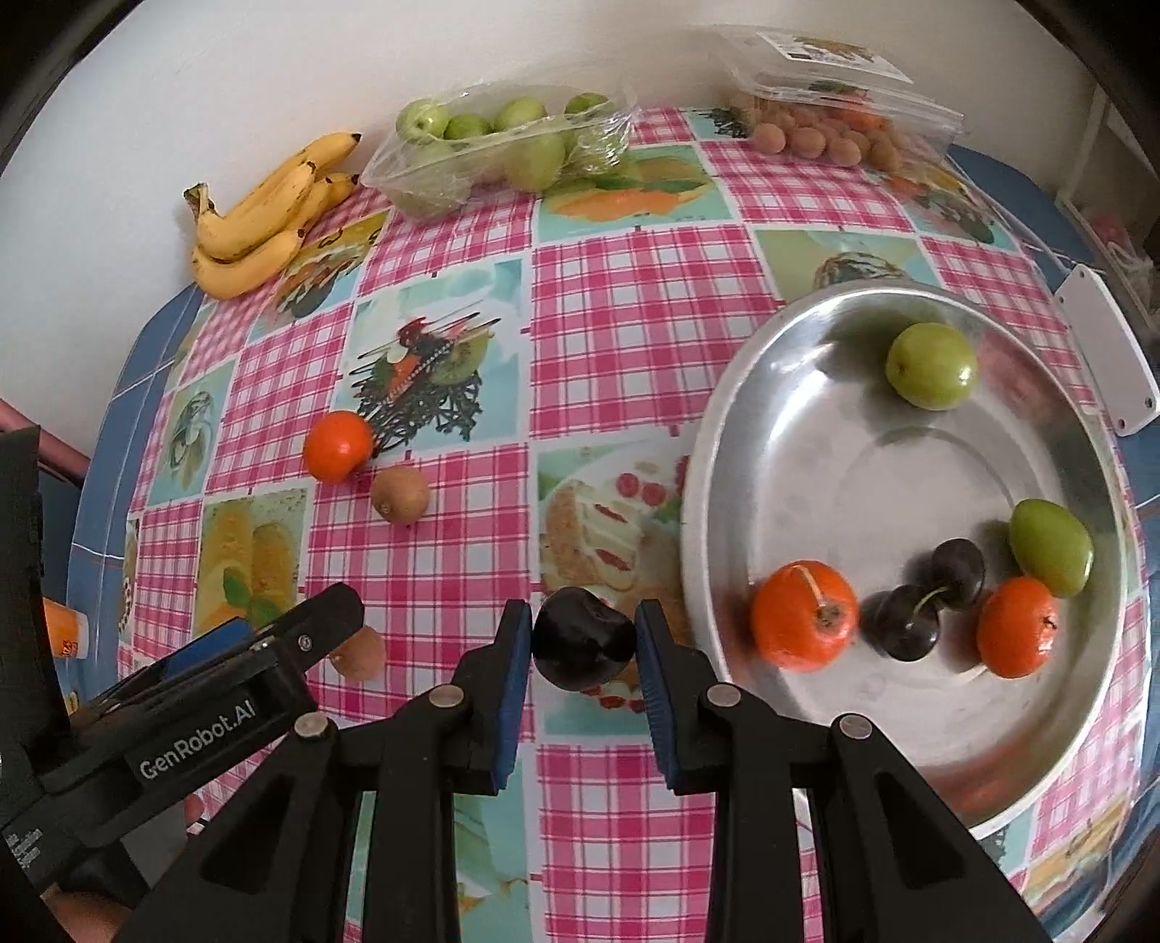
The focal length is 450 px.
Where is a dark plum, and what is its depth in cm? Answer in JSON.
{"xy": [581, 643], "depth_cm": 11.0}
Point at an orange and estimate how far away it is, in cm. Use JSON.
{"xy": [803, 616], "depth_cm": 11.9}
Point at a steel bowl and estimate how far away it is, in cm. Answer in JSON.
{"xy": [811, 460], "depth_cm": 16.2}
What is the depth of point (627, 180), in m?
0.238
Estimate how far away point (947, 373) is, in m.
0.131
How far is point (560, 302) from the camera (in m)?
0.210
